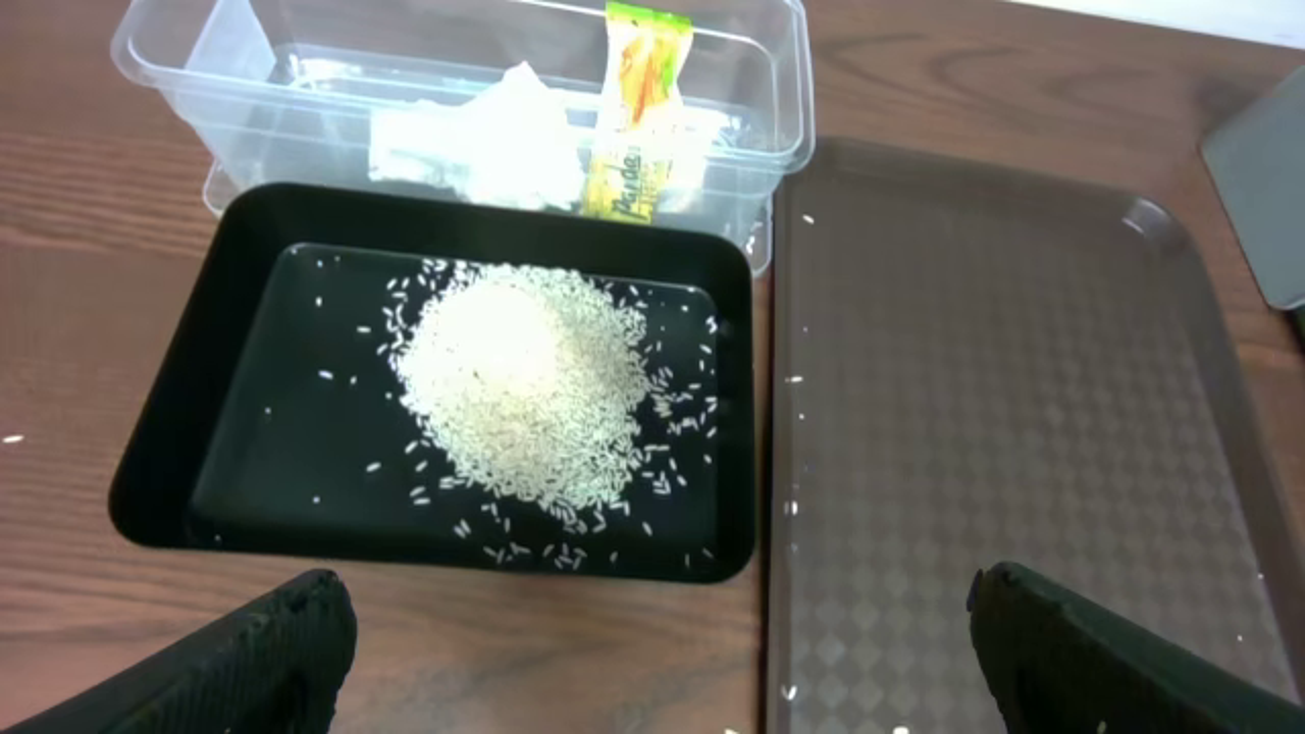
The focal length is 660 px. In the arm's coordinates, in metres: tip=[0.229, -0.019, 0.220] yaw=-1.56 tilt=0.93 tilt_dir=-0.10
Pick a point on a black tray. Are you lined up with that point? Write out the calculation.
Black tray: pixel (259, 437)
Where the gripper would land if lowered straight down: (572, 669)
Gap right in the picture ≈ -0.160 m
Gap up in the picture ≈ 0.100 m
Picture right, in the arm's axes = (cos(yaw), sin(yaw)) = (cos(-1.56), sin(-1.56)) = (0.011, -1.000)
Picture up, in the arm's axes = (-sin(yaw), cos(yaw)) = (1.000, 0.011)
Move = gap right × picture right + gap up × picture up = -0.160 × (0.011, -1.000) + 0.100 × (1.000, 0.011) = (0.098, 0.161) m
Goal = tip + move = (0.229, -0.019) + (0.098, 0.161) = (0.327, 0.142) m
Length of the move = √(0.098² + 0.161²) = 0.188 m
Lined up (within 0.02 m)? 0.188 ≥ 0.02, so no
